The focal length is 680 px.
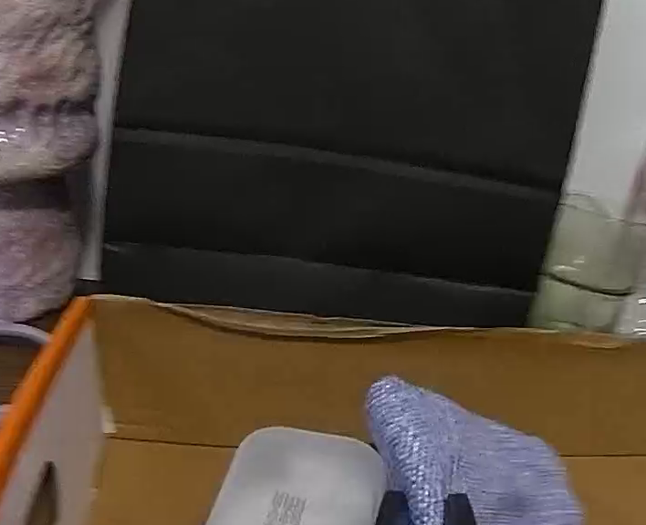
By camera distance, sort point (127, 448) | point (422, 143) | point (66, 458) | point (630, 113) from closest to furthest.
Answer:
point (66, 458), point (127, 448), point (422, 143), point (630, 113)

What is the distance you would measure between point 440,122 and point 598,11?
107 millimetres

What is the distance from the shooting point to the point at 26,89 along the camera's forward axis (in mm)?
344

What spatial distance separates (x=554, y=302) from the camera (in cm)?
45.1

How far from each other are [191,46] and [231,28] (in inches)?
0.88

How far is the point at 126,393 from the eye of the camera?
29.3cm

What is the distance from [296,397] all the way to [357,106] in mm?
156

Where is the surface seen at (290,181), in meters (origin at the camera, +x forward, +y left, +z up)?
(0.366, 0.018, 0.043)

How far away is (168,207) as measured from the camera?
0.364 meters

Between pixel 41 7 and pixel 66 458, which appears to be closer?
pixel 66 458

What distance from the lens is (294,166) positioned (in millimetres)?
363

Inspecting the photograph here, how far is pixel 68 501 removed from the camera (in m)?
0.228

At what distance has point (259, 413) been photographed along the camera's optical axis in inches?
11.92

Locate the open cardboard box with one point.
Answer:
[393, 362]

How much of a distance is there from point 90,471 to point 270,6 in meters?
0.240

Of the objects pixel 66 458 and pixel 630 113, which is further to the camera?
pixel 630 113

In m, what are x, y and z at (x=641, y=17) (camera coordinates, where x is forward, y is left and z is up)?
(0.438, -0.225, 0.187)

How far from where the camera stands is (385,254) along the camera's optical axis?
1.240 feet

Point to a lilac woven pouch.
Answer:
(476, 470)
